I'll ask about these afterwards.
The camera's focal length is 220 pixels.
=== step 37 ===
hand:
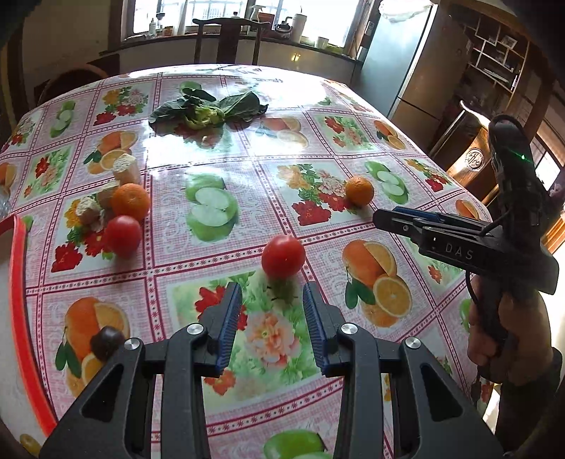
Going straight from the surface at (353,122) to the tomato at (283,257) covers thirty-four centimetres.
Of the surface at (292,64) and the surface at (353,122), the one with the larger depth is the surface at (292,64).
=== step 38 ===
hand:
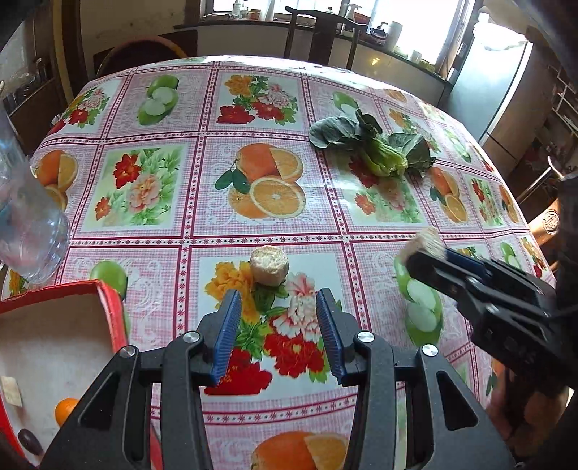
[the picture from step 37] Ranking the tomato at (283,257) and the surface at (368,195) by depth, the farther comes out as the surface at (368,195).
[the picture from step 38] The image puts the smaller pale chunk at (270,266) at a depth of thirteen centimetres.
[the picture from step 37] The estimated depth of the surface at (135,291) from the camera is fourteen centimetres.
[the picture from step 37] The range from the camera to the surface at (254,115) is thirty centimetres.
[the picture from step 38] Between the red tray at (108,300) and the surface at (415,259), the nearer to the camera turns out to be the red tray at (108,300).
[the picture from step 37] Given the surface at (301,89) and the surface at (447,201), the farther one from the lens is the surface at (301,89).
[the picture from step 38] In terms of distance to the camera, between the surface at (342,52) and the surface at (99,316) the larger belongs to the surface at (342,52).
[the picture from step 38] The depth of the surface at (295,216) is eighteen centimetres.
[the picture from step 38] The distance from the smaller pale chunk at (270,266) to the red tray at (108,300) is ten centimetres.
